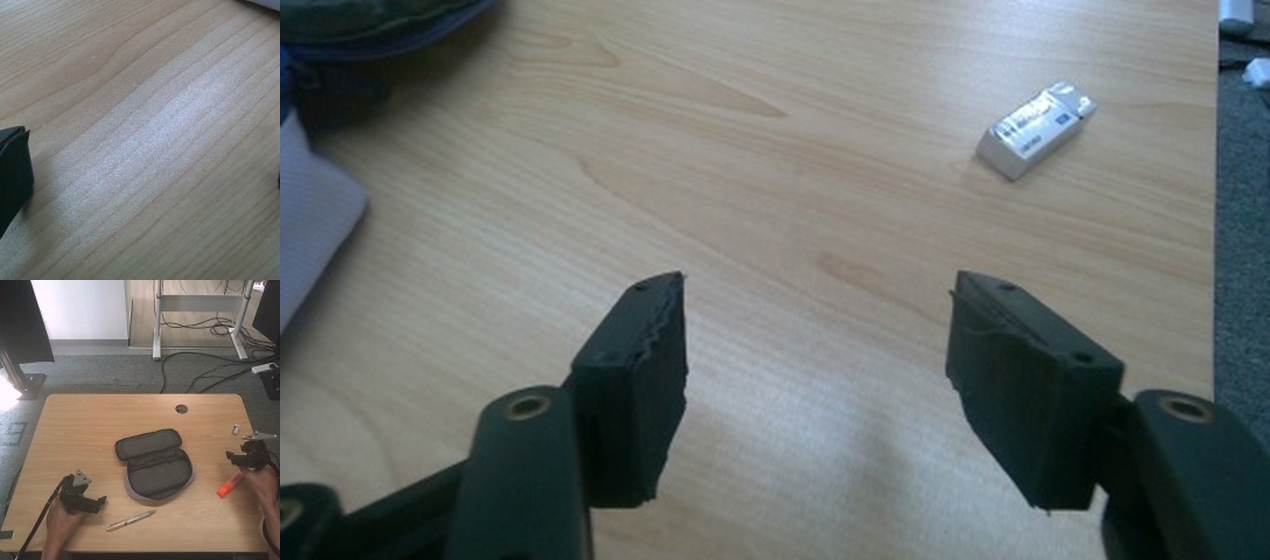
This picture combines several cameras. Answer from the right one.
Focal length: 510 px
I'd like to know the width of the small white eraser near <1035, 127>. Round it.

about 2 cm

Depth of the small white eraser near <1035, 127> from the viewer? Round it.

about 17 cm

